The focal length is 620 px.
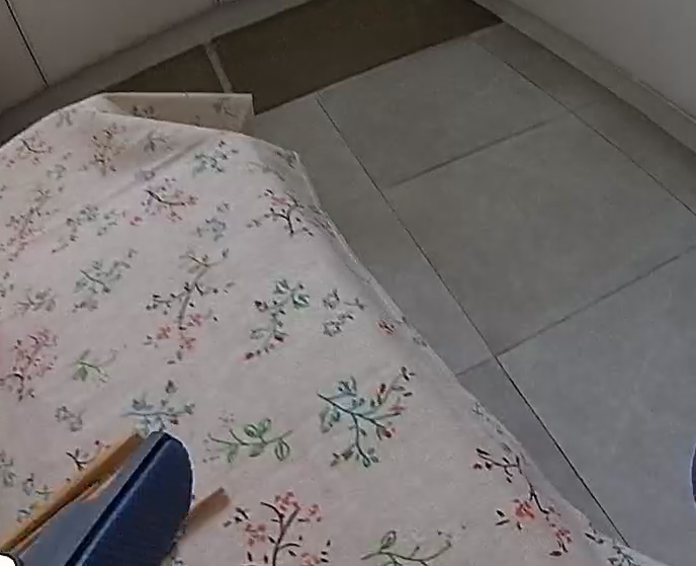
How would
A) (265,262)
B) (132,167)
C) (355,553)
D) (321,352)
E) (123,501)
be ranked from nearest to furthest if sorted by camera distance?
(123,501)
(355,553)
(321,352)
(265,262)
(132,167)

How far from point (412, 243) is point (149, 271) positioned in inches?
15.47

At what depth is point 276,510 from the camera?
26.1 centimetres

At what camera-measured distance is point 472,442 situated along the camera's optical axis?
26.2cm

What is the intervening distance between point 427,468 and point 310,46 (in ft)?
3.387

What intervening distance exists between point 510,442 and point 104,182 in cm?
37.9

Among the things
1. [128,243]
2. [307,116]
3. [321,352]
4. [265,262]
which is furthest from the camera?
[307,116]

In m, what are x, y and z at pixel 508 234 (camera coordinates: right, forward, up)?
(0.182, 0.693, 0.055)

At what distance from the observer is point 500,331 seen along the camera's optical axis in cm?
61.3

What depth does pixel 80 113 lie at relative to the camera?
546 millimetres

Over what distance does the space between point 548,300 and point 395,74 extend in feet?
1.750

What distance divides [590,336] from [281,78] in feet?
2.443

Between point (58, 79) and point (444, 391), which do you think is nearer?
point (444, 391)

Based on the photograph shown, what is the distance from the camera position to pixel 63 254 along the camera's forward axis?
0.432 metres

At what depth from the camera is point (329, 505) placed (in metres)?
0.256

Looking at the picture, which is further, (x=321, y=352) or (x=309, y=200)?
(x=309, y=200)

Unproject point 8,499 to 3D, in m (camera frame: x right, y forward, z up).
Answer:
(-0.195, 0.299, -0.120)

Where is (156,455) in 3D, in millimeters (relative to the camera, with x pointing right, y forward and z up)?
(-35, 104, -30)

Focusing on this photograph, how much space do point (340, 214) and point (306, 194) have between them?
34.1 cm

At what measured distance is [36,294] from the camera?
411mm

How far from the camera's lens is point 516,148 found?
2.586 ft

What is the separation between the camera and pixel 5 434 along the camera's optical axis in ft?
1.084

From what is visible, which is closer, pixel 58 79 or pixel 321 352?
pixel 321 352
